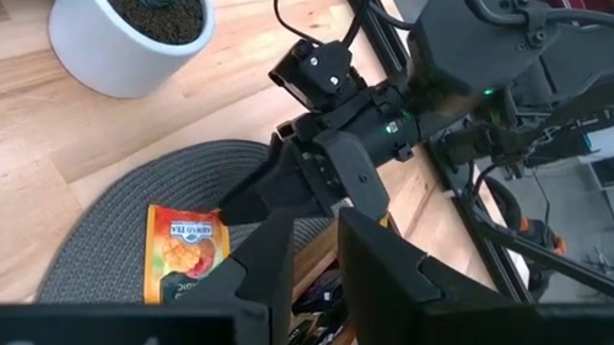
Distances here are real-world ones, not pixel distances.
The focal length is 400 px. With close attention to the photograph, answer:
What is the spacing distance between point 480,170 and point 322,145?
0.57m

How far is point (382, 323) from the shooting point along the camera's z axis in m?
0.07

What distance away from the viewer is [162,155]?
1.007 feet

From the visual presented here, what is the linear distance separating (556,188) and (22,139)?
5208 mm

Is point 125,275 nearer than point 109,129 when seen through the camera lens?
Yes

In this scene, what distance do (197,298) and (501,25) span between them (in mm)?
230

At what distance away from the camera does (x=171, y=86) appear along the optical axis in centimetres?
33.2

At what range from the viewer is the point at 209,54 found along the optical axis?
374mm

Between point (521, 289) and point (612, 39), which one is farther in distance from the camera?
point (521, 289)

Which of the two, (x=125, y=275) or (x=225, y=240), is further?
(x=225, y=240)

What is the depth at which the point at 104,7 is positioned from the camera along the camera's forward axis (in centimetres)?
22.2

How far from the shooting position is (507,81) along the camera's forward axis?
0.737 ft

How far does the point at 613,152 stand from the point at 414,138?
4150 millimetres

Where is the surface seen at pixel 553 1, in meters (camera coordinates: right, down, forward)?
(2.236, -1.558, 3.690)

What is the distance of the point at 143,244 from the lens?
0.27 meters

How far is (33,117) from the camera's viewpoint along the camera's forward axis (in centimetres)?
24.4

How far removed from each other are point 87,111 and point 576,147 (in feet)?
14.03

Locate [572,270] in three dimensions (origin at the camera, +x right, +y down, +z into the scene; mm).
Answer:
(411, 152, 645)

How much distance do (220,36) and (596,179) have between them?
541.6 cm

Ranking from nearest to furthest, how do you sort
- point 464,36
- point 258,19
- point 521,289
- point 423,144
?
point 464,36, point 258,19, point 423,144, point 521,289

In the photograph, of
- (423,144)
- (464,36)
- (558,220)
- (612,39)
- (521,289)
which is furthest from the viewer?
(558,220)

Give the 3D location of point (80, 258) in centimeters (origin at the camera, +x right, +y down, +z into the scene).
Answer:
(-14.2, 5.4, 24.1)

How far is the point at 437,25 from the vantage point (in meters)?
0.23
